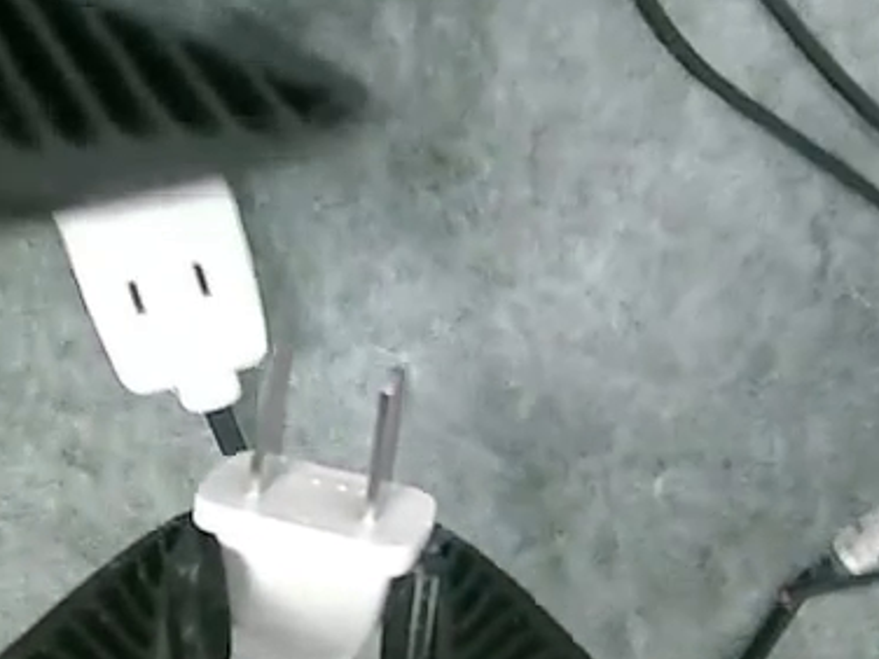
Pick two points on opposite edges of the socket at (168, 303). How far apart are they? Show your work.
Real span ~ 3.0 cm
Opposite edges: (95, 326), (256, 276)
Span in pixels = sqrt((256 - 95)**2 + (326 - 276)**2) = 169 px
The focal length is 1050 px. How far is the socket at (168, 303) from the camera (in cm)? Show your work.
Distance from the camera = focal length * real span / span in pixels = 1050 * 3.0 / 169 = 18.6 cm
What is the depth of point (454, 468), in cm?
22.9
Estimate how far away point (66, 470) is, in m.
0.219
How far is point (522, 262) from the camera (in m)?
0.216
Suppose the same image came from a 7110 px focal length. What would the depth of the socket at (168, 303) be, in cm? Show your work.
Distance from the camera = focal length * real span / span in pixels = 7110 * 3.0 / 169 = 126.2 cm
